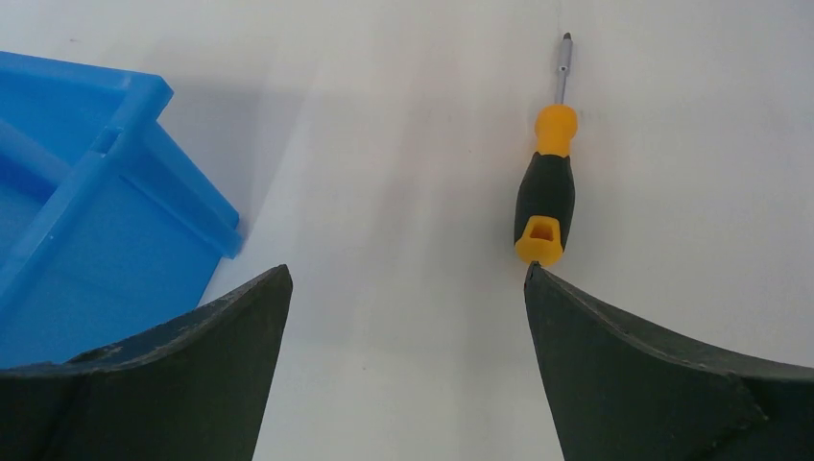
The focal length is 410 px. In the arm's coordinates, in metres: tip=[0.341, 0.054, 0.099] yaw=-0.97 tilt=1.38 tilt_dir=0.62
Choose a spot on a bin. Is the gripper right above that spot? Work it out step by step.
Bin: at (96, 202)
Spot straight below the gripper: (424, 334)
Offset right in the picture ≈ -0.123 m
Offset up in the picture ≈ 0.031 m
Picture right, in the arm's axes = (cos(yaw), sin(yaw)) = (cos(-0.97), sin(-0.97)) = (0.565, -0.825)
Picture up, in the arm's axes = (-sin(yaw), cos(yaw)) = (0.825, 0.565)
Move = offset right × picture right + offset up × picture up = -0.123 × (0.565, -0.825) + 0.031 × (0.825, 0.565) = (-0.044, 0.119) m
Target = tip + move = (0.341, 0.054) + (-0.044, 0.119) = (0.297, 0.173) m
Distance to move = √((-0.044)² + 0.119²) = 0.127 m
Lined up (within 0.02 m)? 0.127 ≥ 0.02, so no
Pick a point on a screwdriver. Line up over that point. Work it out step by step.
Screwdriver: at (545, 204)
Spot straight below the gripper: (424, 334)
Offset right in the picture ≈ 0.070 m
Offset up in the picture ≈ 0.059 m
Picture right, in the arm's axes = (cos(yaw), sin(yaw)) = (cos(-0.97), sin(-0.97)) = (0.565, -0.825)
Picture up, in the arm's axes = (-sin(yaw), cos(yaw)) = (0.825, 0.565)
Move = offset right × picture right + offset up × picture up = 0.070 × (0.565, -0.825) + 0.059 × (0.825, 0.565) = (0.088, -0.024) m
Target = tip + move = (0.341, 0.054) + (0.088, -0.024) = (0.429, 0.030) m
Distance to move = √(0.088² + (-0.024)²) = 0.091 m
Lined up already (within 0.02 m)? 0.091 ≥ 0.02, so no
